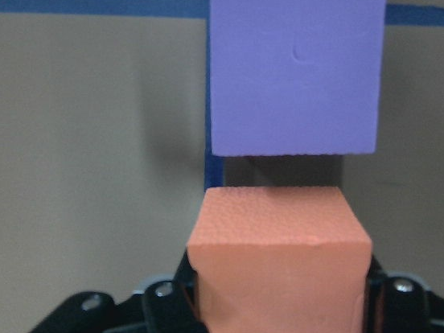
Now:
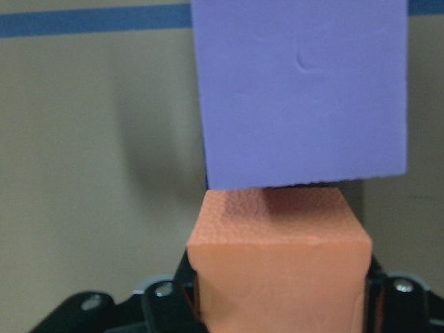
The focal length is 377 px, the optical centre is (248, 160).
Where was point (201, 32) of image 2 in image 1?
[217, 23]
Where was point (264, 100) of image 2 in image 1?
[264, 83]
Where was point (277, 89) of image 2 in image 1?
[276, 75]
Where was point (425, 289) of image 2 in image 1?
on the gripper
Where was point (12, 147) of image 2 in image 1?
[34, 112]
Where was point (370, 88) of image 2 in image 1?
[350, 80]
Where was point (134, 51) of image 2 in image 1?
[151, 35]
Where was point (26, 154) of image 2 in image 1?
[46, 119]
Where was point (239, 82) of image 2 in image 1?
[245, 66]
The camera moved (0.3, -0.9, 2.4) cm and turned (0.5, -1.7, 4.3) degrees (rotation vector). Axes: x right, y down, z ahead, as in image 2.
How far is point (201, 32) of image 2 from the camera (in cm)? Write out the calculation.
Same point in image 1: (217, 23)
Lens distortion: small
With the camera's turn undone = (217, 23) rotated by (-0.5, 1.7, -4.3) degrees = (218, 29)
Shift in x = 218 - 201 = 17 px
Pixels from centre = 218 - 248 = -30 px
Depth = (focal length * move right - pixels from centre * move ahead) / shift = (377 * 0.3 - (-30) * 2.4) / 17 = (113.1 - (-72)) / 17 = 185.1 / 17 = 10.9 cm
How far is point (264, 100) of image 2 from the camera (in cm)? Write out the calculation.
Same point in image 1: (264, 83)
Lens distortion: small
With the camera's turn undone = (264, 83) rotated by (-0.5, 1.7, -4.3) degrees = (269, 85)
Shift in y = 85 - 100 = -15 px
Pixels from centre = 85 - 160 = -75 px
Depth = (focal length * move down - pixels from centre * move ahead) / shift = (377 * (-0.9) - (-75) * 2.4) / (-15) = (-339.3 - (-180)) / (-15) = -159.3 / (-15) = 10.6 cm
